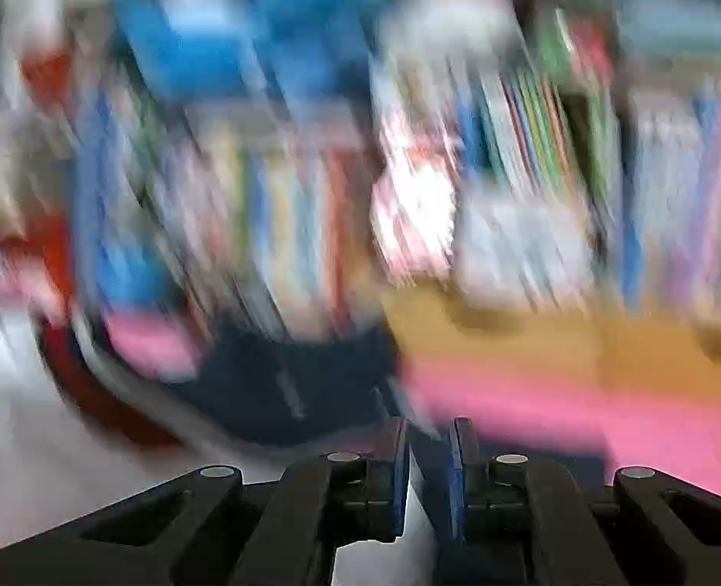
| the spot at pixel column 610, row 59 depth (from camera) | 20.6 inches. |
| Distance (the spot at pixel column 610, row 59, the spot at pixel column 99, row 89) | 22.4 inches. |
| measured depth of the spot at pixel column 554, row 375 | 19.8 inches. |
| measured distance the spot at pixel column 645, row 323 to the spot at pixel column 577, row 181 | 6.2 inches. |
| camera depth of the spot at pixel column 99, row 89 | 23.7 inches. |
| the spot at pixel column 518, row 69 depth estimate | 21.0 inches. |
